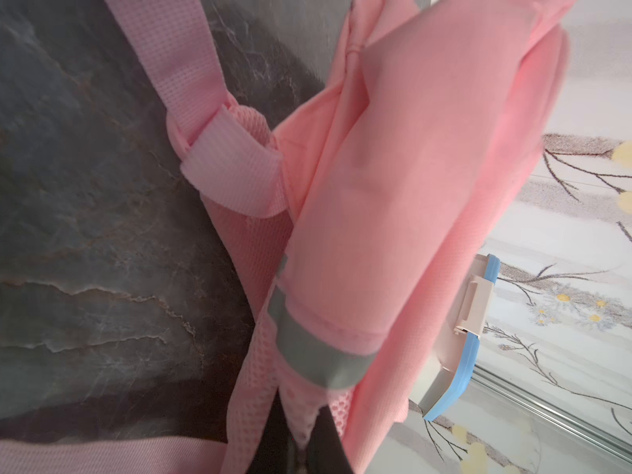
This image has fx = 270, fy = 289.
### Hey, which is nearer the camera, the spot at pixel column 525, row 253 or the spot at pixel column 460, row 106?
The spot at pixel column 460, row 106

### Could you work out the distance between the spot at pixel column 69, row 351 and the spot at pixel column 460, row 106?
Approx. 153 millimeters

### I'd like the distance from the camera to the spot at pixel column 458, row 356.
Approx. 409 millimeters

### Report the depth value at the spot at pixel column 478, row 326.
Approx. 417 millimeters

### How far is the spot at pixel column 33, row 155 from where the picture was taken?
Approx. 72 millimeters

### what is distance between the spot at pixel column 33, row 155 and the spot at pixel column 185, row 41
Approx. 57 millimeters

